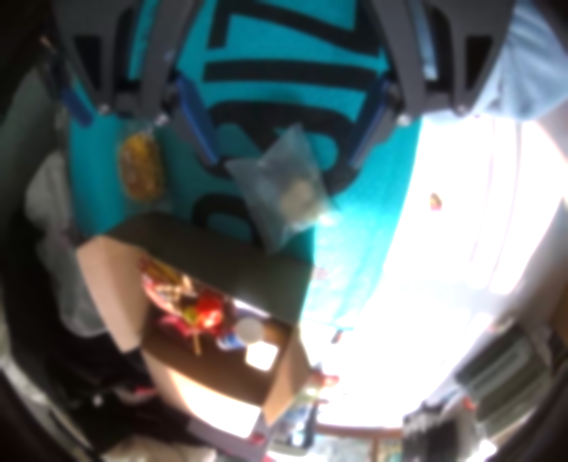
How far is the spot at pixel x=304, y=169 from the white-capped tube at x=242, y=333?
About 0.154 metres.

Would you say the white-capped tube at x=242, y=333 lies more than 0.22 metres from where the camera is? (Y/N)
N.

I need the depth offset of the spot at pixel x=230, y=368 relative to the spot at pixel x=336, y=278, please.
About 0.067 metres.

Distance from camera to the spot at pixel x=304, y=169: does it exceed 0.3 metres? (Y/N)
N.

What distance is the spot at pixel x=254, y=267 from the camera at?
About 0.192 metres.

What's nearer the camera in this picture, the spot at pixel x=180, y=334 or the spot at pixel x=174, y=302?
The spot at pixel x=174, y=302.

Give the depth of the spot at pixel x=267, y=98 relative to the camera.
About 0.178 metres.

